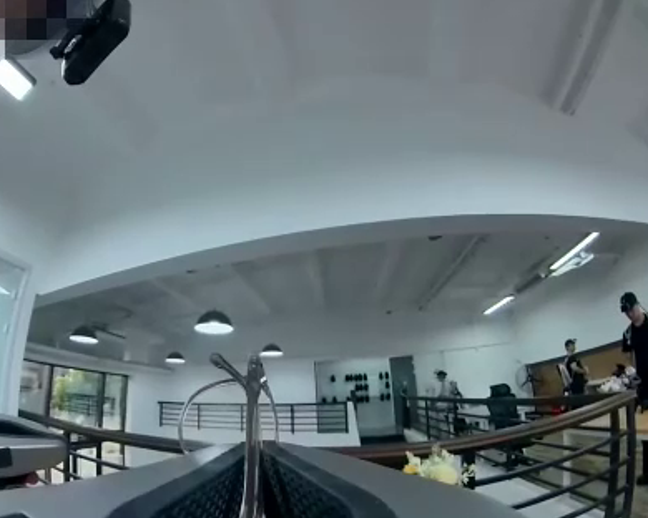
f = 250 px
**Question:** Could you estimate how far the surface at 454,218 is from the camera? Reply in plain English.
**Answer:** From the viewpoint of this photo, the surface at 454,218 is 60.1 in away.

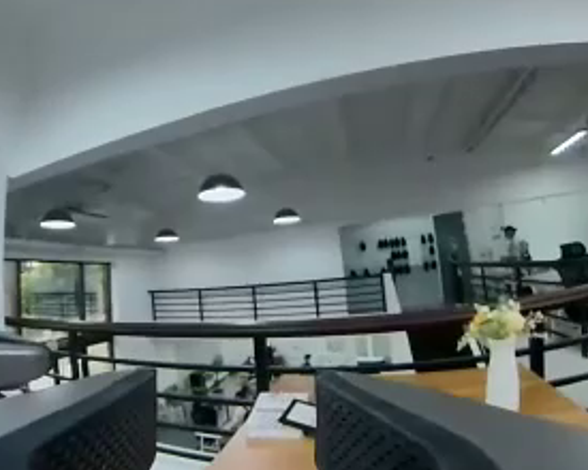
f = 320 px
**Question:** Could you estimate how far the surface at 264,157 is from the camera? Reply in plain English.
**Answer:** From the viewpoint of this photo, the surface at 264,157 is 225.9 in away.

